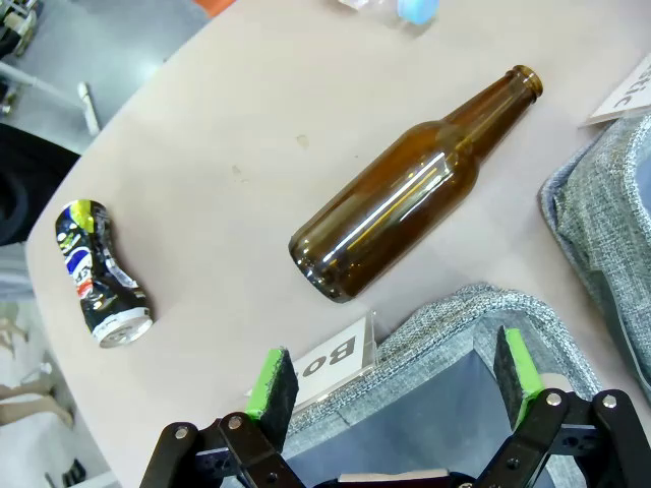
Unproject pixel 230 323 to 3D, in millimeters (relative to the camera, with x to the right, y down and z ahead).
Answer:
(-72, 56, 269)

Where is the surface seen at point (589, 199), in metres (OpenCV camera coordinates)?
(0.131, -0.025, 0.150)

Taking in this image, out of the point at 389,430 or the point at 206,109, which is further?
the point at 206,109

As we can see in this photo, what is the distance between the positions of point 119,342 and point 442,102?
0.324 m

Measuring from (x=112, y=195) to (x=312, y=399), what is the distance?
278mm

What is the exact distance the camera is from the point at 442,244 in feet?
0.766

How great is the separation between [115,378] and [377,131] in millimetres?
320

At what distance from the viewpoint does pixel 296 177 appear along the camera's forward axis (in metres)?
0.265

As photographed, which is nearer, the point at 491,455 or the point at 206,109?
the point at 491,455

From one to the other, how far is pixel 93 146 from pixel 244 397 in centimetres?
30.3

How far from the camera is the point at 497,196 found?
226 mm

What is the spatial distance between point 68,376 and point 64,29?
2.515 metres

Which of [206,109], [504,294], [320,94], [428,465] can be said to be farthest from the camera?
[206,109]

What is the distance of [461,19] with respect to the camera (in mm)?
241

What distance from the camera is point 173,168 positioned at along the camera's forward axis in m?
0.297

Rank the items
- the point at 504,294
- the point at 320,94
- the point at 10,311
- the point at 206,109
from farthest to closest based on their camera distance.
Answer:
the point at 10,311 → the point at 206,109 → the point at 320,94 → the point at 504,294

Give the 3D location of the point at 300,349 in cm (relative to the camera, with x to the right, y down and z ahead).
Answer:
(-1.8, 7.0, 25.3)

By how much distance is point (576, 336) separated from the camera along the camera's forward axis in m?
0.202

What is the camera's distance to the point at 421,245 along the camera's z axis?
23.7cm

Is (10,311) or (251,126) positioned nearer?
(251,126)

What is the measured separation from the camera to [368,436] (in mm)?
229

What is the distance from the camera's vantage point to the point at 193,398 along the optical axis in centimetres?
27.3

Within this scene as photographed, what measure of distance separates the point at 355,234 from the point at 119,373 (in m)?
0.265
